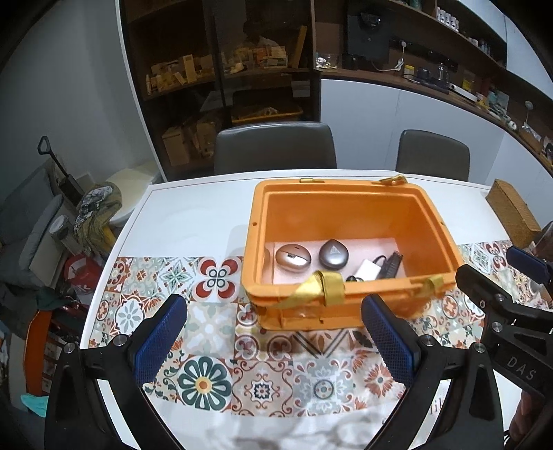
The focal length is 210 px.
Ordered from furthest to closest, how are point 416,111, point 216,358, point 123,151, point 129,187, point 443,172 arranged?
1. point 123,151
2. point 129,187
3. point 416,111
4. point 443,172
5. point 216,358

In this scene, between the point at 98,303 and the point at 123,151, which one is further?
the point at 123,151

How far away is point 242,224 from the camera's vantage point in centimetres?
47.7

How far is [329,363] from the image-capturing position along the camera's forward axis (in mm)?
276

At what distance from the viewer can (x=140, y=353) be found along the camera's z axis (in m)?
0.060

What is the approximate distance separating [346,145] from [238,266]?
0.818 m

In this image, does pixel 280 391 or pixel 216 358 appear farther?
pixel 216 358

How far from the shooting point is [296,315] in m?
0.297

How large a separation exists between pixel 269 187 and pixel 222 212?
21.5cm

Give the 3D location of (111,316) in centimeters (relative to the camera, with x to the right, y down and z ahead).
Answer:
(-34.6, 17.2, 33.1)

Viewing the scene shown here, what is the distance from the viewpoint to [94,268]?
43.90 inches

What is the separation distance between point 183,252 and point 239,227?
0.455 ft

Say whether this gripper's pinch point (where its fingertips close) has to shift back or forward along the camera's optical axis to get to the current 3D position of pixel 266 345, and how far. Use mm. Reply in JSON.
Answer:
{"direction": "forward", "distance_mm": 173}

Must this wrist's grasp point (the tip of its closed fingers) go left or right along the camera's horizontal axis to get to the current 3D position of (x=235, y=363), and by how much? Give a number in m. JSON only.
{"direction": "left", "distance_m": 0.059}

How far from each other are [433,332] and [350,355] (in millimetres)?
169

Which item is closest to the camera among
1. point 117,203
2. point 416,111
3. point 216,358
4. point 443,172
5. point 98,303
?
point 216,358

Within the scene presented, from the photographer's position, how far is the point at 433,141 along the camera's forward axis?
52.6 centimetres

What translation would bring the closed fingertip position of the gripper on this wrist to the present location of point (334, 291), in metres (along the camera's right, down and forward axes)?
(0.060, 0.021, 0.069)

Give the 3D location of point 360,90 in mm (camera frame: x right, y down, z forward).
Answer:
(373, -627, 705)

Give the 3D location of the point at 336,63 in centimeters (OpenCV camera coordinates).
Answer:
(32.2, -89.4, 80.4)

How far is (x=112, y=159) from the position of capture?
123.0cm

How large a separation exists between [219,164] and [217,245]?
0.304m

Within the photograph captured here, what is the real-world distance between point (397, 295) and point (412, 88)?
3.367 ft

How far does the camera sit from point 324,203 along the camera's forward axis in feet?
1.117

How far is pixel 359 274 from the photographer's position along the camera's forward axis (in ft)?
1.063

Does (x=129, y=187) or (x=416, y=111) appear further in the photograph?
(x=129, y=187)

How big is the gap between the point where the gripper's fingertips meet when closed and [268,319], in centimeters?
20.8
